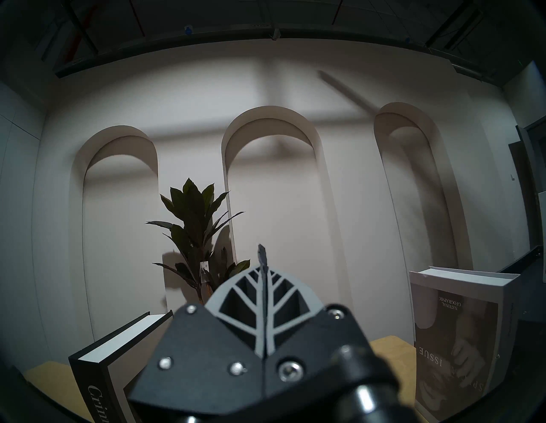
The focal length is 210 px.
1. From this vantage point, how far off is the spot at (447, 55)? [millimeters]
Roughly 2086 millimeters from the viewpoint.
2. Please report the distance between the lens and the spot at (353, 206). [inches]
The spot at (353, 206) sits about 61.2 inches away.
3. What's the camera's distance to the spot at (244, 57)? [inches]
Approximately 68.3 inches.
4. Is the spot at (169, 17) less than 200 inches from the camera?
Yes.
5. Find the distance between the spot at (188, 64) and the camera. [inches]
Depth: 66.4 inches.
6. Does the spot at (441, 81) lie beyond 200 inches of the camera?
No.
